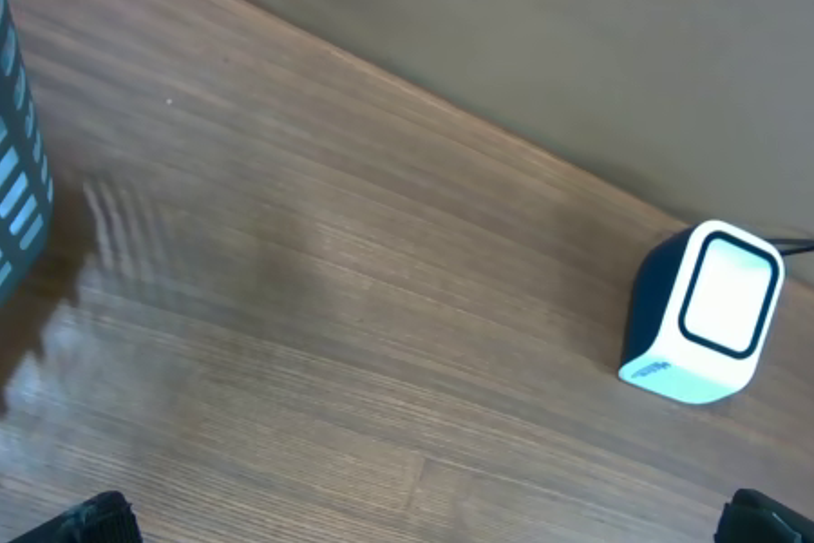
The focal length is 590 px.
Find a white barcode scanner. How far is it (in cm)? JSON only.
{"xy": [709, 279], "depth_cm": 42.6}
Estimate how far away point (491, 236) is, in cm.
47.1
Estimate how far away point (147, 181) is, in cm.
39.6
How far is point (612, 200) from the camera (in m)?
0.521
